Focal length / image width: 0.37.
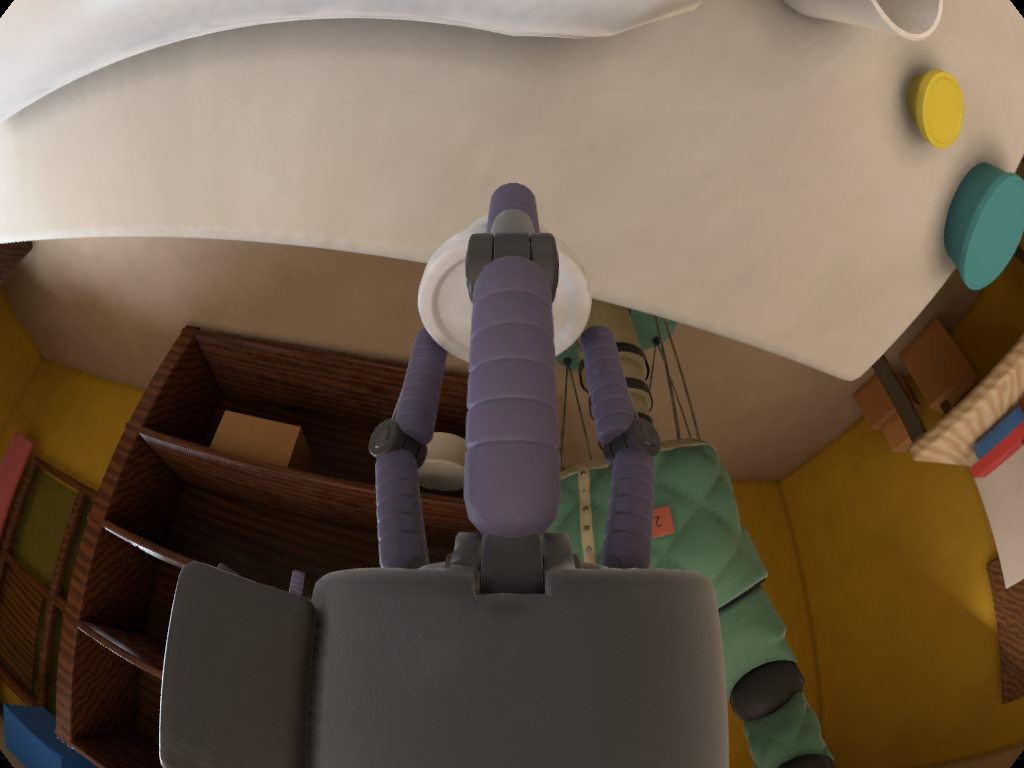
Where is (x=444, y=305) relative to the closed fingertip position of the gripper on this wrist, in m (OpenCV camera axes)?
(-0.024, -0.003, -0.002)

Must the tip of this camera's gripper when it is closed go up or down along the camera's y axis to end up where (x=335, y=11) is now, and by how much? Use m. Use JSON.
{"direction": "up", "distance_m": 0.094}

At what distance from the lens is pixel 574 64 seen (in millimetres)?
176

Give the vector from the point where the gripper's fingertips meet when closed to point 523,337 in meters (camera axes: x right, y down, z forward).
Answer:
(0.001, 0.017, -0.076)

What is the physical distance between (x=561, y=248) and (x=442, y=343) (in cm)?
5.7

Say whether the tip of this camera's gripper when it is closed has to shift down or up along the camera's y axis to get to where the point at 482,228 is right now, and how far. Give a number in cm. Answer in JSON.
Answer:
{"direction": "up", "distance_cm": 2.4}

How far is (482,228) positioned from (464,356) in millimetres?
53

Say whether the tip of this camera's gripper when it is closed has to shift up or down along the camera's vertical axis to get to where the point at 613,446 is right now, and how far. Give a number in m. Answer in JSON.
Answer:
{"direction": "down", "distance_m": 0.045}

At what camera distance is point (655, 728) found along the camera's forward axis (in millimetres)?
29

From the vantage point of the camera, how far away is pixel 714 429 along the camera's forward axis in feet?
6.299

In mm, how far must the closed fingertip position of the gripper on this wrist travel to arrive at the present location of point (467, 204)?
170

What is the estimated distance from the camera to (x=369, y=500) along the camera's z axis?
1190 millimetres

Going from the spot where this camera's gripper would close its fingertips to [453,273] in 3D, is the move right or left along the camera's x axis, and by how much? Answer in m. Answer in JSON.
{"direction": "left", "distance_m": 0.020}

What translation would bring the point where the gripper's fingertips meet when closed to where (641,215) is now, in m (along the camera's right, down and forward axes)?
(0.099, -0.106, 0.130)

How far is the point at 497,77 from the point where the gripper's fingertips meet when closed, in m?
0.177

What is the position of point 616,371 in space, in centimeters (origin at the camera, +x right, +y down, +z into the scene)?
(3.7, -0.4, 13.1)

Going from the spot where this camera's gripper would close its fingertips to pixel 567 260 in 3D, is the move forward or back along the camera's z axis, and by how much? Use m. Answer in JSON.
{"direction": "back", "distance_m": 0.019}

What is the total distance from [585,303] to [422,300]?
5.5cm

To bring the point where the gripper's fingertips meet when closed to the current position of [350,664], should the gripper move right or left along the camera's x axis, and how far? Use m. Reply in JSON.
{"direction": "left", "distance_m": 0.021}

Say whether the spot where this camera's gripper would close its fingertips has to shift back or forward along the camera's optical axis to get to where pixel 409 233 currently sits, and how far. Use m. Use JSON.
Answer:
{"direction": "forward", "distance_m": 0.145}
